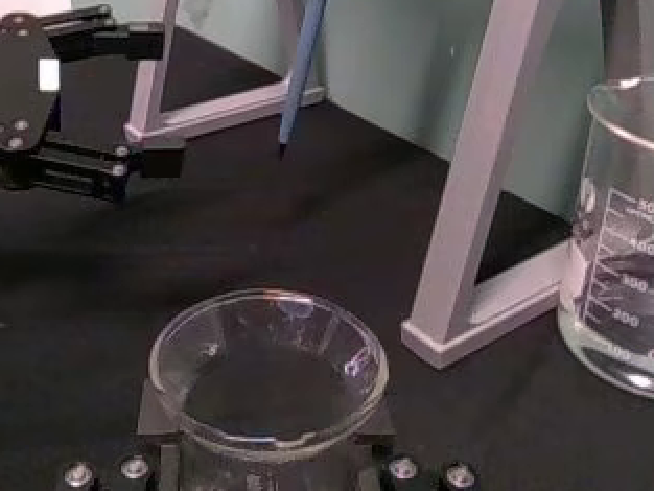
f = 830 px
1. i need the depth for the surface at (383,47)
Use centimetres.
58.8 centimetres.
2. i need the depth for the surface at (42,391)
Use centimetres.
35.6 centimetres.
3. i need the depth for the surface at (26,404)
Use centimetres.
35.0 centimetres.
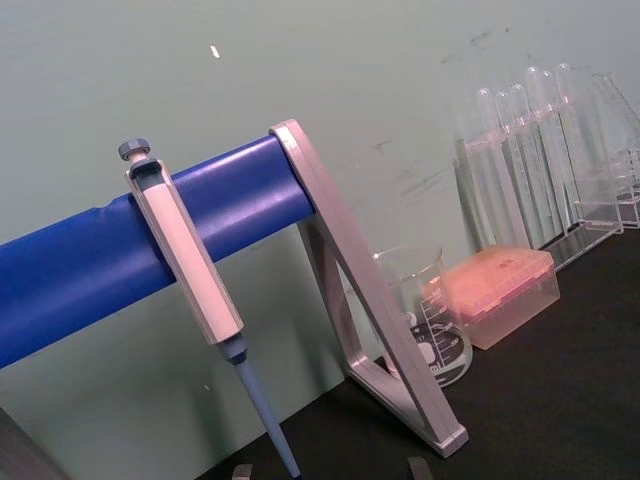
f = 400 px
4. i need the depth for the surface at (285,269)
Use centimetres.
44.0 centimetres.
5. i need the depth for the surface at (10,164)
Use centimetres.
35.1 centimetres.
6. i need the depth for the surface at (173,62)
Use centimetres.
38.3 centimetres.
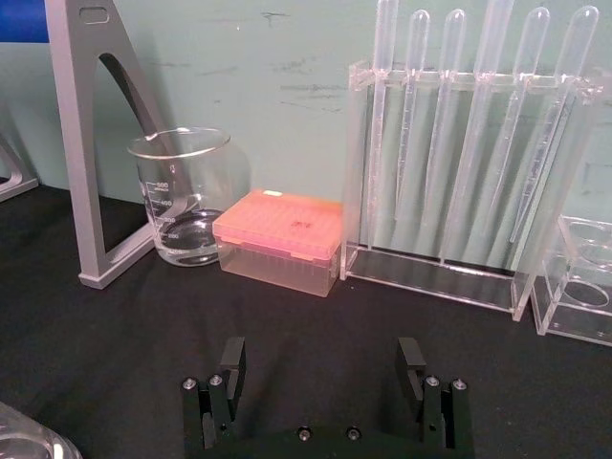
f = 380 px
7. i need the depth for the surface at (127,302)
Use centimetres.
33.1 centimetres.
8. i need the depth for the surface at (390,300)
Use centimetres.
32.7 centimetres.
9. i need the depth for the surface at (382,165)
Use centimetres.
35.5 centimetres.
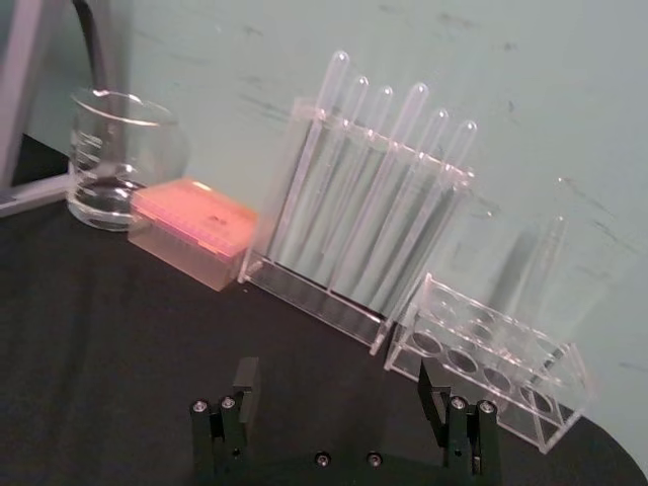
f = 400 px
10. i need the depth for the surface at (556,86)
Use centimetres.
31.8 centimetres.
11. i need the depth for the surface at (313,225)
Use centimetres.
42.8 centimetres.
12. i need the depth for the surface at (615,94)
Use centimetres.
30.7 centimetres.
